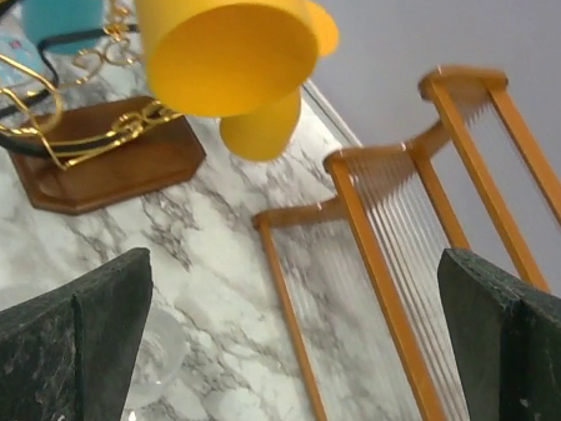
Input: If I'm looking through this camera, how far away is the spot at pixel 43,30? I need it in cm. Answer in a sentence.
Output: The spot at pixel 43,30 sits 51.6 cm from the camera.
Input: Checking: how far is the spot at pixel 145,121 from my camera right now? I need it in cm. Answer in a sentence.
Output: The distance from the camera to the spot at pixel 145,121 is 61.1 cm.
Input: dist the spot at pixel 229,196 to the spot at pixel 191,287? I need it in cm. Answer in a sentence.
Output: The Euclidean distance from the spot at pixel 229,196 to the spot at pixel 191,287 measures 13.7 cm.
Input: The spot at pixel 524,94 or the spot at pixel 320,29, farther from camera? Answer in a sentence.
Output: Between the spot at pixel 524,94 and the spot at pixel 320,29, the greater distance from the camera belongs to the spot at pixel 524,94.
